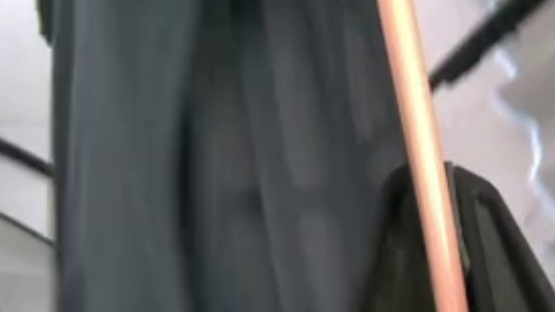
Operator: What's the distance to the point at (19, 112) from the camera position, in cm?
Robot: Approx. 116.5 cm
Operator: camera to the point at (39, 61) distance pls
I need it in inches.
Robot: Approx. 47.6 in
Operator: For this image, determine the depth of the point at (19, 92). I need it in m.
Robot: Approx. 1.181 m
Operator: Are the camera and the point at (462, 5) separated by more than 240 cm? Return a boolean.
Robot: False
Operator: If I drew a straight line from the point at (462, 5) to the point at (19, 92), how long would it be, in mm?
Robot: Approx. 1112 mm
